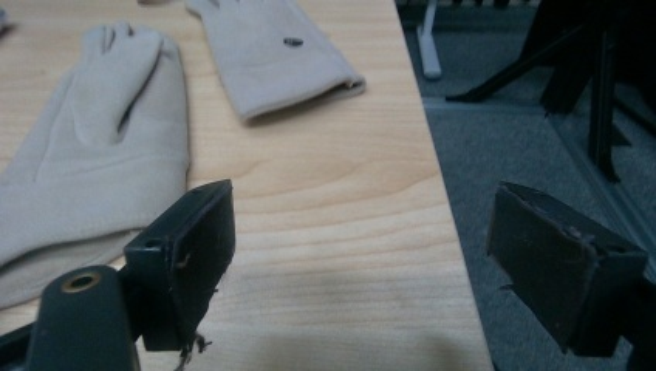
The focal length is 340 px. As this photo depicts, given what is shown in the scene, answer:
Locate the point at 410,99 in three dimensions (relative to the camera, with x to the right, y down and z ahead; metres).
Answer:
(0.054, -0.056, 0.216)

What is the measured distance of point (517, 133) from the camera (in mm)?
1111

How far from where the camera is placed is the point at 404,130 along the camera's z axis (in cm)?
19.4

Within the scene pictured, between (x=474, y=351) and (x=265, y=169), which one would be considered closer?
(x=474, y=351)

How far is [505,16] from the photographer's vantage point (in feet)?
5.886

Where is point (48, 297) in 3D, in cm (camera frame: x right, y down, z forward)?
(-4.6, 1.9, 5.6)

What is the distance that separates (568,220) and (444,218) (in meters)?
0.079

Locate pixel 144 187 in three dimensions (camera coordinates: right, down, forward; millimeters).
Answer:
(-87, 1, 159)

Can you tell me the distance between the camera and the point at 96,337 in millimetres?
48

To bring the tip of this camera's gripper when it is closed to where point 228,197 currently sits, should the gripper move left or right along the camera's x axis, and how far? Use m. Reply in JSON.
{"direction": "left", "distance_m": 0.036}

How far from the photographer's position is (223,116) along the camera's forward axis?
0.207 m

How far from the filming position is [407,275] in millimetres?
131

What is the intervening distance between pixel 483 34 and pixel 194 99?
1.787m

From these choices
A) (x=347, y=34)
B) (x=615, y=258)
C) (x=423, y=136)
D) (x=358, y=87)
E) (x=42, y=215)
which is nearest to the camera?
(x=615, y=258)

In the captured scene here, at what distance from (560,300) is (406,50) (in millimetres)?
235

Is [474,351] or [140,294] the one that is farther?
[474,351]

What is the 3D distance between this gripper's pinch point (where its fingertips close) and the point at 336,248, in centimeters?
3.4

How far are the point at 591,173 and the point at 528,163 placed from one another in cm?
16.9

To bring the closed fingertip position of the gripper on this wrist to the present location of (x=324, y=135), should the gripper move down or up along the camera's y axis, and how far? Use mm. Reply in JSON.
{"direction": "up", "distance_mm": 37}

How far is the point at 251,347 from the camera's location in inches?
4.51

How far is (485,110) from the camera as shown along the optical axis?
1.206m

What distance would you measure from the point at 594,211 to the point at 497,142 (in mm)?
328

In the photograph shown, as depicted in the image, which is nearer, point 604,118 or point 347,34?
point 347,34

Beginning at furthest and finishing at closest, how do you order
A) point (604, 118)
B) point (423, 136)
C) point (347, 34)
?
point (604, 118)
point (347, 34)
point (423, 136)

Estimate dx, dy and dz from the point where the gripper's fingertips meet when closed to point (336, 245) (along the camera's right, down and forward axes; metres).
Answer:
(-0.005, 0.017, 0.029)

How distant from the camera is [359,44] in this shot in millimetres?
273

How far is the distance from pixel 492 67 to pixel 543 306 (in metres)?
1.566
